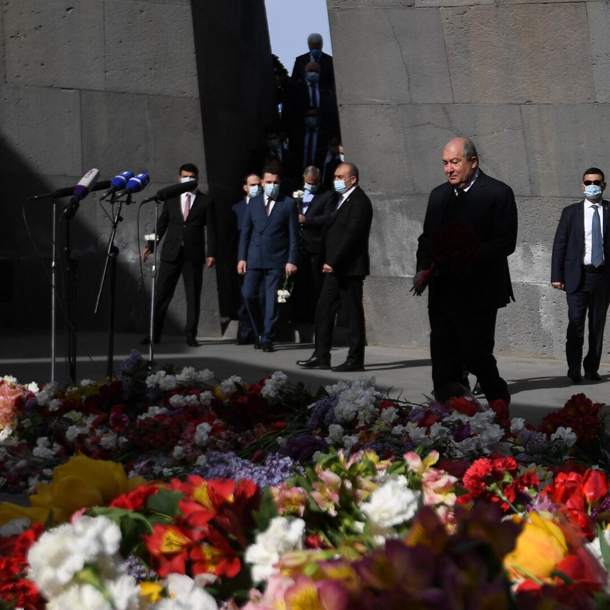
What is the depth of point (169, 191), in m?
8.445
